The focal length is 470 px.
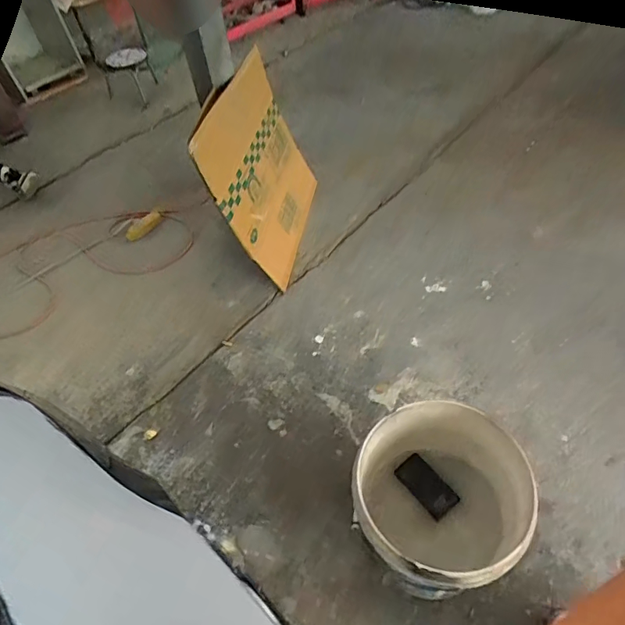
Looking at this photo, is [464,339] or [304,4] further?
[304,4]

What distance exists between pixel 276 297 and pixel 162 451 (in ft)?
1.917

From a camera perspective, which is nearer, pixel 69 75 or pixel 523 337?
pixel 523 337

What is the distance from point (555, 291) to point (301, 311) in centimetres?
78.8

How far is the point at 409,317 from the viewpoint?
56.72 inches

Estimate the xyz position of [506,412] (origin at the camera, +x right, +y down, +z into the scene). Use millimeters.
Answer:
(514, 264, 1244)

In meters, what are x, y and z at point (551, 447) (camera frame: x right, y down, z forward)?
(0.601, 0.338, 1.179)

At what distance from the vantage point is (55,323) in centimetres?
164.1

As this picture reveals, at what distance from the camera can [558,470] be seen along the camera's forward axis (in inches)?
44.56

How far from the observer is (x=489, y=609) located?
3.222 ft

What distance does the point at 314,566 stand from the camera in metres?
1.060

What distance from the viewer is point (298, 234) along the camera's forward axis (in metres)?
1.661

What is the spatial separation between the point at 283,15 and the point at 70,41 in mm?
1021

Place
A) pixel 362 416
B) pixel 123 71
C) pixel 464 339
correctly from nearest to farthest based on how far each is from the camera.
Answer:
pixel 362 416 < pixel 464 339 < pixel 123 71

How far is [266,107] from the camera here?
4.731 feet

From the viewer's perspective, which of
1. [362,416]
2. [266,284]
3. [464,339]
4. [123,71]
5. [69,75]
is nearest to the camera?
[362,416]

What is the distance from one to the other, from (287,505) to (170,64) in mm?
2090

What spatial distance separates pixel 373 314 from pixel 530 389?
495 millimetres

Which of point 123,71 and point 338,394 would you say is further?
point 123,71

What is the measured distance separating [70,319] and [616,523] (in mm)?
1709

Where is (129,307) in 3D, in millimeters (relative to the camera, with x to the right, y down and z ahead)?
(-648, -18, 1661)

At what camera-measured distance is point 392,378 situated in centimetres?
133.4

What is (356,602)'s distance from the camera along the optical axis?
1.018 meters
